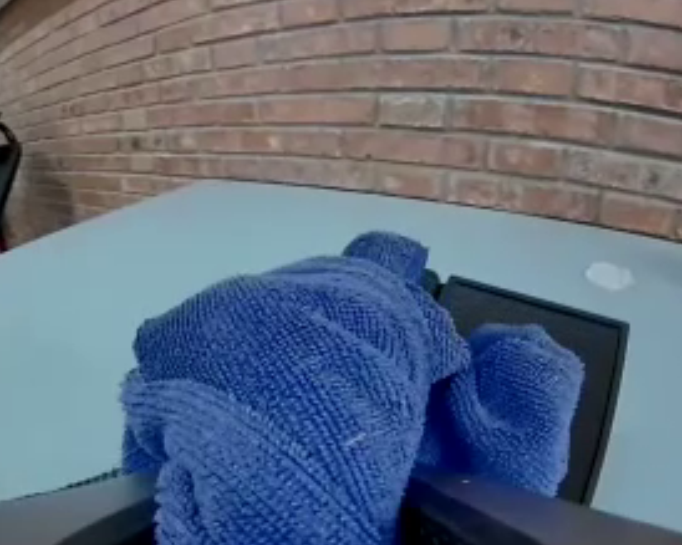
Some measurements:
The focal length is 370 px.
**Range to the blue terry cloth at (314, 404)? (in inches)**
About 2.8in

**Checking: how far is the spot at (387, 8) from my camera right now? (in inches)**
About 20.5in

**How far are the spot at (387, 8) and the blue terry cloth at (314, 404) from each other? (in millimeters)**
About 635mm

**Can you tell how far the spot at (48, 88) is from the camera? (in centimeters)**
About 100.0cm

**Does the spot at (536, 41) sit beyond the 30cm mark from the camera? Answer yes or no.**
Yes

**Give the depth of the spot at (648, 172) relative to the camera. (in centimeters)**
About 45.5cm

